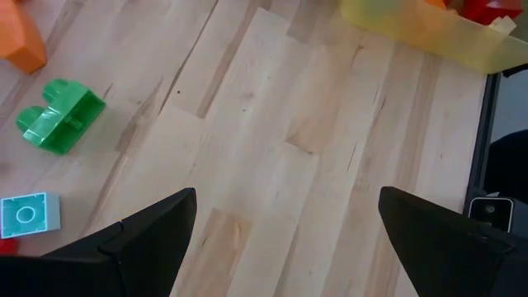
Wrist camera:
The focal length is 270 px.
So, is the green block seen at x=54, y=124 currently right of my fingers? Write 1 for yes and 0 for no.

0

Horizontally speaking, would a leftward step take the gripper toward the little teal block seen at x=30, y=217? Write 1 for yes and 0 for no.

1

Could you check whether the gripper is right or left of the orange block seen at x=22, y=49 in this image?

right

